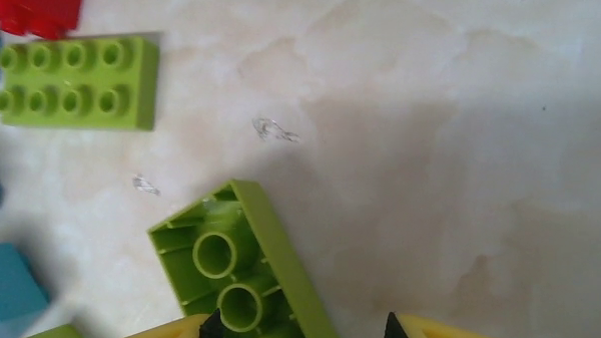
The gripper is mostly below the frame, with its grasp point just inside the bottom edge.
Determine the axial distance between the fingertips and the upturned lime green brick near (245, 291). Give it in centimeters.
2.2 centimeters
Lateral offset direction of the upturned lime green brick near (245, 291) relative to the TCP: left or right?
left
